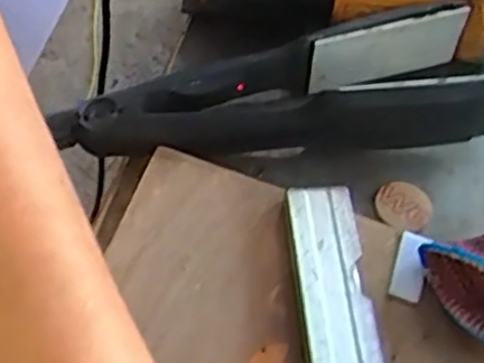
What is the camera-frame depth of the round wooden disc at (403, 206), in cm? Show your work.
Edges: (373, 206), (433, 206)
Real size across the view ≈ 3.5 cm
Size in the image = 433 - 373 = 60 px
Focal length ≈ 760 px
Distance = focal length · real size / size in the image = 760 · 3.5 / 60 = 44.3 cm
